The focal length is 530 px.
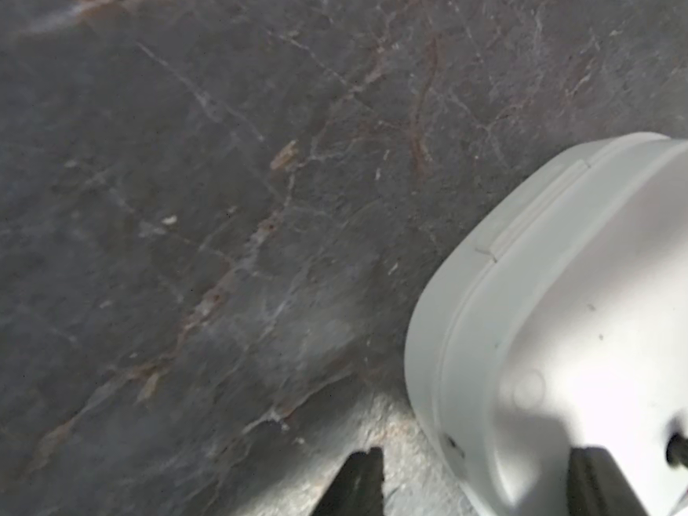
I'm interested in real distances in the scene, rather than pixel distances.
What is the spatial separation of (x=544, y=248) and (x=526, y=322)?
17mm

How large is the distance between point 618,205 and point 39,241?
0.364 feet

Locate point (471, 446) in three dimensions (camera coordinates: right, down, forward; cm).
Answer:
(2.6, 3.5, 10.7)

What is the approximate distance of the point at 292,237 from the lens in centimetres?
11.6

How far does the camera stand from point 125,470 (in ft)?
0.377

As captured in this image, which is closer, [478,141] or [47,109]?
[47,109]

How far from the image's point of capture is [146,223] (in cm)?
10.9

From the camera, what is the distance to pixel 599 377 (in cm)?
10.6

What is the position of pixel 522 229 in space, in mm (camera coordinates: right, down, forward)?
(41, -6, 116)

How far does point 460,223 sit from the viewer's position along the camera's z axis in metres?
0.126

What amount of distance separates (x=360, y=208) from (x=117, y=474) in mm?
64

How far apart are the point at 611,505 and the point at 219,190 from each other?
0.087 meters

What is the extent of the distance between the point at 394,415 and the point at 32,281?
7.5cm

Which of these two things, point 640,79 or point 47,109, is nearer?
point 47,109

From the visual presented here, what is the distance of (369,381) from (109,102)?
0.243ft

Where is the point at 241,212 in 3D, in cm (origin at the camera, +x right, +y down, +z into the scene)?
(-1.9, -0.9, 11.3)

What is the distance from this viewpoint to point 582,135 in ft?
0.433

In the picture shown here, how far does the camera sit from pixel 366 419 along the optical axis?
12.6 centimetres

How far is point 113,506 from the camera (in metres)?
0.115

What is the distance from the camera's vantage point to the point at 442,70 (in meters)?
0.119
